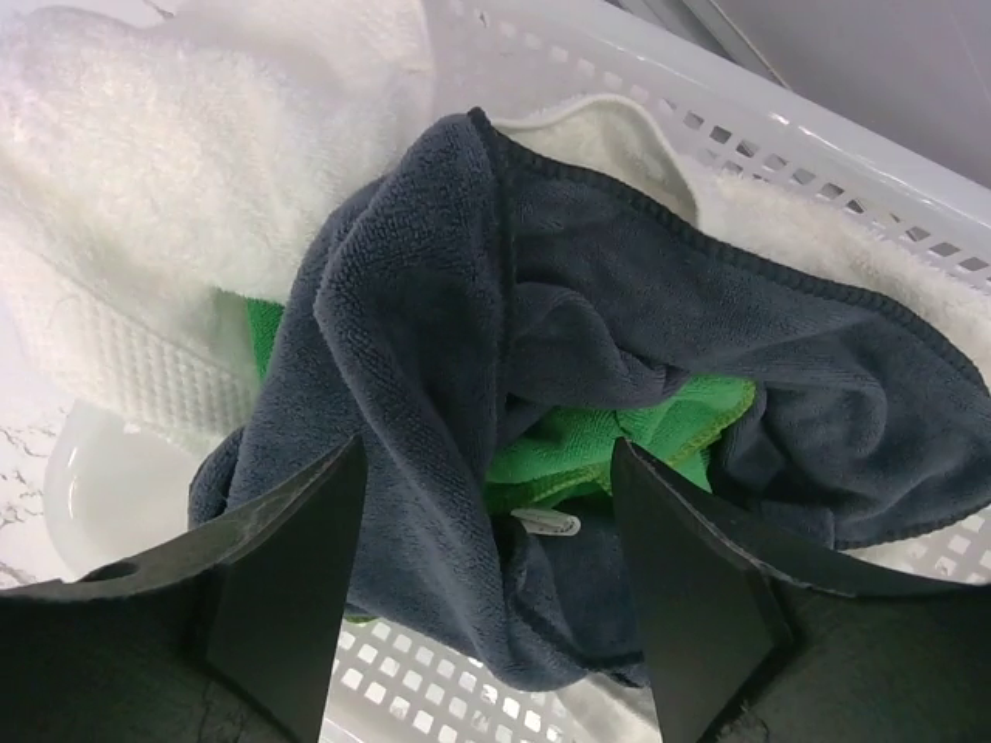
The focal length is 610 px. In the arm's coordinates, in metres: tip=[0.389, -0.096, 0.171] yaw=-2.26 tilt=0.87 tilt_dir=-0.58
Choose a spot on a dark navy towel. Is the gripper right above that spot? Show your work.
Dark navy towel: at (493, 285)
Going straight down, the gripper lands at: (507, 434)
Offset right in the picture ≈ 0.001 m
Offset up in the picture ≈ 0.044 m
Picture right, in the arm's axes = (cos(yaw), sin(yaw)) = (cos(-2.26), sin(-2.26)) = (-0.636, -0.772)
Picture up, in the arm's axes = (-sin(yaw), cos(yaw)) = (0.772, -0.636)
Move = offset right * picture right + offset up * picture up = 0.001 * (-0.636, -0.772) + 0.044 * (0.772, -0.636) = (0.033, -0.029) m
Target = tip + move = (0.389, -0.096) + (0.033, -0.029) = (0.422, -0.125) m
Distance to move = sqrt(0.033^2 + (-0.029)^2) = 0.044 m
Lined up (within 0.02 m)? 0.044 >= 0.02, so no
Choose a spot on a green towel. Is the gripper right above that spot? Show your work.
Green towel: at (559, 463)
Going straight down, the gripper lands at: (507, 434)
Offset right in the picture ≈ 0.018 m
Offset up in the picture ≈ -0.009 m
Picture right, in the arm's axes = (cos(yaw), sin(yaw)) = (cos(-2.26), sin(-2.26)) = (-0.636, -0.772)
Picture up, in the arm's axes = (-sin(yaw), cos(yaw)) = (0.772, -0.636)
Move = offset right * picture right + offset up * picture up = 0.018 * (-0.636, -0.772) + (-0.009) * (0.772, -0.636) = (-0.018, -0.008) m
Target = tip + move = (0.389, -0.096) + (-0.018, -0.008) = (0.371, -0.104) m
Distance to move = sqrt((-0.018)^2 + (-0.008)^2) = 0.01970 m
Lined up (within 0.02 m)? 0.01970 < 0.02, so yes
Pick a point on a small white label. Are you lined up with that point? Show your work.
Small white label: at (538, 522)
Going straight down, the gripper lands at: (507, 434)
Offset right in the picture ≈ 0.010 m
Offset up in the picture ≈ -0.031 m
Picture right, in the arm's axes = (cos(yaw), sin(yaw)) = (cos(-2.26), sin(-2.26)) = (-0.636, -0.772)
Picture up, in the arm's axes = (-sin(yaw), cos(yaw)) = (0.772, -0.636)
Move = offset right * picture right + offset up * picture up = 0.010 * (-0.636, -0.772) + (-0.031) * (0.772, -0.636) = (-0.030, 0.012) m
Target = tip + move = (0.389, -0.096) + (-0.030, 0.012) = (0.359, -0.084) m
Distance to move = sqrt((-0.030)^2 + 0.012^2) = 0.032 m
Lined up (within 0.02 m)? 0.032 >= 0.02, so no
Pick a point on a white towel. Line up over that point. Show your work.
White towel: at (180, 154)
Going straight down, the gripper lands at: (507, 434)
Offset right in the picture ≈ -0.089 m
Offset up in the picture ≈ 0.084 m
Picture right, in the arm's axes = (cos(yaw), sin(yaw)) = (cos(-2.26), sin(-2.26)) = (-0.636, -0.772)
Picture up, in the arm's axes = (-sin(yaw), cos(yaw)) = (0.772, -0.636)
Move = offset right * picture right + offset up * picture up = -0.089 * (-0.636, -0.772) + 0.084 * (0.772, -0.636) = (0.121, 0.015) m
Target = tip + move = (0.389, -0.096) + (0.121, 0.015) = (0.510, -0.081) m
Distance to move = sqrt(0.121^2 + 0.015^2) = 0.122 m
Lined up already (within 0.02 m)? 0.122 >= 0.02, so no
